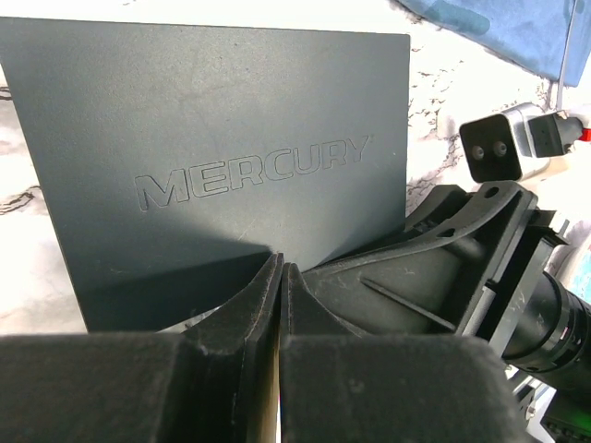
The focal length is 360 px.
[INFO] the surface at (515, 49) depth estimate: 254 mm.
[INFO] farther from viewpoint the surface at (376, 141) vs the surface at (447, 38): The surface at (447, 38).
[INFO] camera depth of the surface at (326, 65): 144 mm.
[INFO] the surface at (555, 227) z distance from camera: 165 mm.
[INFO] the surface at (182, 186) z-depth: 121 mm.
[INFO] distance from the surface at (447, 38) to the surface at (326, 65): 128 mm.
